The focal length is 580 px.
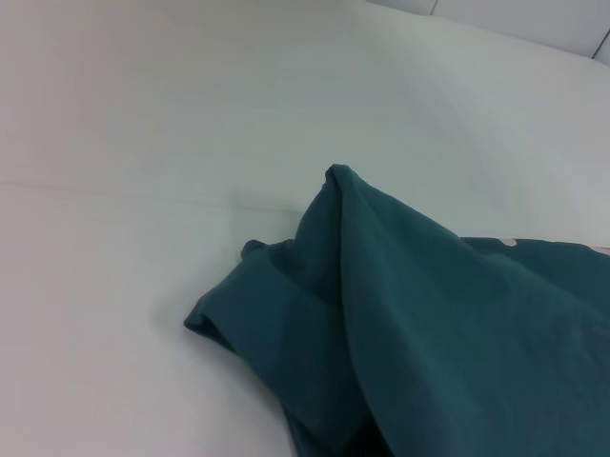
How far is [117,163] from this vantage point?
368mm

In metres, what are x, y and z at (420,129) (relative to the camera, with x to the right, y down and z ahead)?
(0.120, -0.102, 0.571)

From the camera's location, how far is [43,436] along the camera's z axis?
0.718 feet

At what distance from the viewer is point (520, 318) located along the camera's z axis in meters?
0.350

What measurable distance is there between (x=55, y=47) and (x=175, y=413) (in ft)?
1.129

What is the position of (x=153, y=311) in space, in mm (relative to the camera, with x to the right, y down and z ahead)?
(-70, 39, 282)

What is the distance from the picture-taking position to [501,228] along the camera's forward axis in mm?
460

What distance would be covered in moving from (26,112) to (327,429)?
27.9 cm

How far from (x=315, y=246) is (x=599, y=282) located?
8.57 inches

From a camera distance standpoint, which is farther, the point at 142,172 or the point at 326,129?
the point at 326,129

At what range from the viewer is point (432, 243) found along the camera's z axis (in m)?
0.363

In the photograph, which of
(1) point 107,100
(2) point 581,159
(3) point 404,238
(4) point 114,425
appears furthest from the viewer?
(2) point 581,159

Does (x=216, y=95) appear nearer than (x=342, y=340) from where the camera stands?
No

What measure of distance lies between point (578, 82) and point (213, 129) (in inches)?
28.17

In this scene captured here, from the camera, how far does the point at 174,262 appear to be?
0.314 meters

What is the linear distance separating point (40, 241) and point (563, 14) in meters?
1.031

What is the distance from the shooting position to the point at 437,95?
2.184 ft

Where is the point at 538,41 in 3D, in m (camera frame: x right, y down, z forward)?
(0.429, -0.344, 1.054)

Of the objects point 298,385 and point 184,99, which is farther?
point 184,99

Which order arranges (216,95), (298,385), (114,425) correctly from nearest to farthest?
(114,425) < (298,385) < (216,95)

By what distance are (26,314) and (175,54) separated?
33.2 centimetres

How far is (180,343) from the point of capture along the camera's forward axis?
273 millimetres

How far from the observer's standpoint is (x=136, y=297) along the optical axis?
0.938 ft
